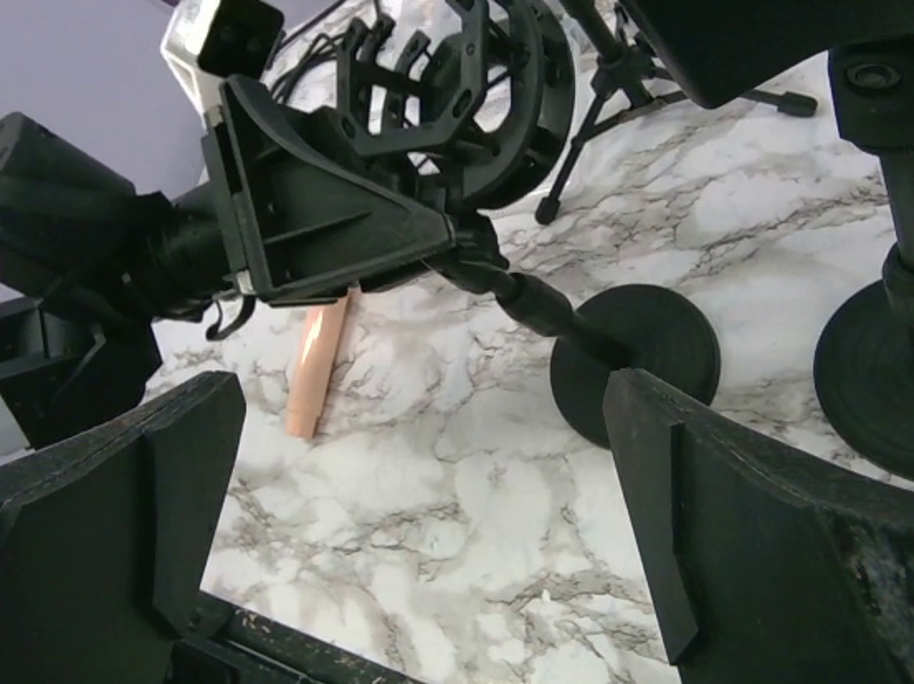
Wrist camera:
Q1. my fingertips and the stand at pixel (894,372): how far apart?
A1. That's about 28.7 centimeters.

